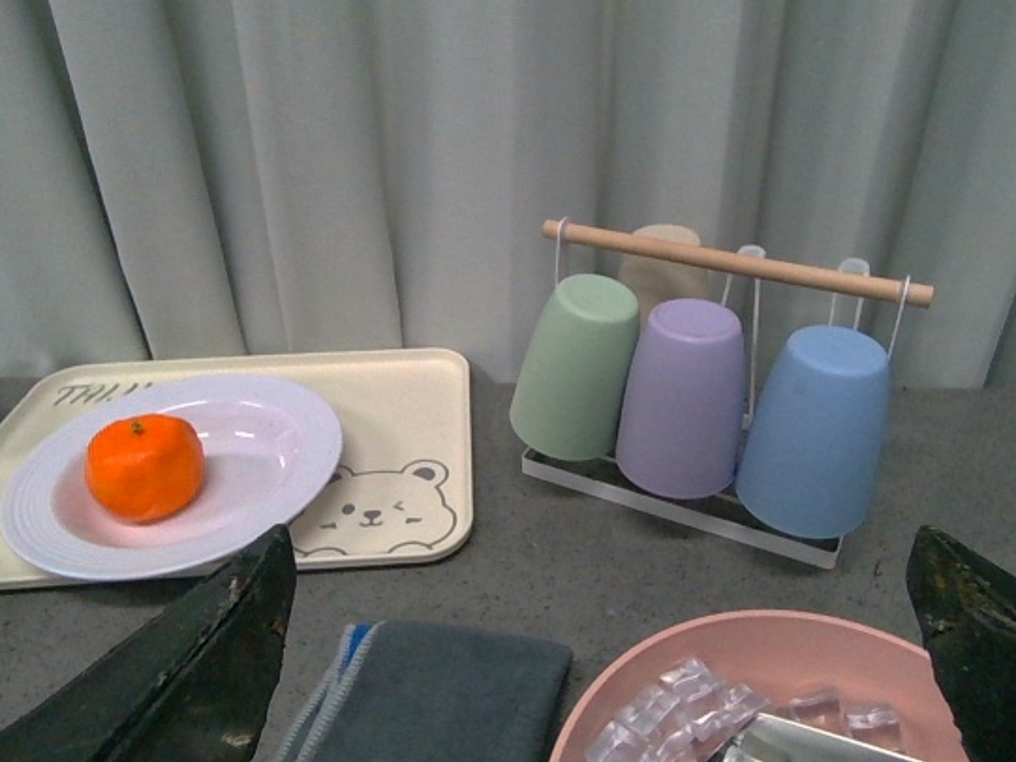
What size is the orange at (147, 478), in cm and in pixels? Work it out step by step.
Actual span ~ 7.0 cm
Endpoints: (128, 419), (161, 517)
Span in pixels = sqrt((161 - 128)**2 + (517 - 419)**2) = 103 px
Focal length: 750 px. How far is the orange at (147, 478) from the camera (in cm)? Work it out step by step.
Distance from the camera = focal length * actual span / span in pixels = 750 * 7.0 / 103 = 51.0 cm
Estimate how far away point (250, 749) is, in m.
0.088
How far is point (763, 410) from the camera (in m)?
0.427
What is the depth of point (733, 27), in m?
0.527
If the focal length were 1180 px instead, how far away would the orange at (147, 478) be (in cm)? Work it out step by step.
Distance from the camera = focal length * actual span / span in pixels = 1180 * 7.0 / 103 = 80.2 cm
